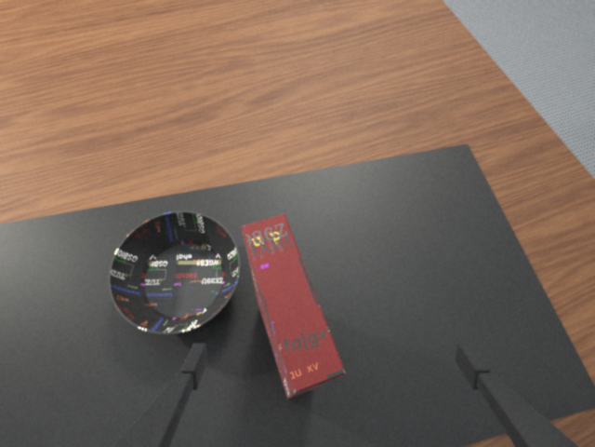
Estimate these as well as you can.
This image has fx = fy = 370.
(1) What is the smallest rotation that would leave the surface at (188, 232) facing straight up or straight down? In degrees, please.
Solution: approx. 56°
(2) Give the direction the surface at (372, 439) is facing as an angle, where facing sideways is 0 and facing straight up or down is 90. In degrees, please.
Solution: approx. 90°
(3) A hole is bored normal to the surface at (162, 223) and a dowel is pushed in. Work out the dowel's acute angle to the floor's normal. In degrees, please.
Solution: approx. 67°
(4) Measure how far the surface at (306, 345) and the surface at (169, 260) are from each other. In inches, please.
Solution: approx. 10 in
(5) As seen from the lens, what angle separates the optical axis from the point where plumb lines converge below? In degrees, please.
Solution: approx. 26°
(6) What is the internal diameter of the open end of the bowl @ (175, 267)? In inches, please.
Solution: approx. 5 in
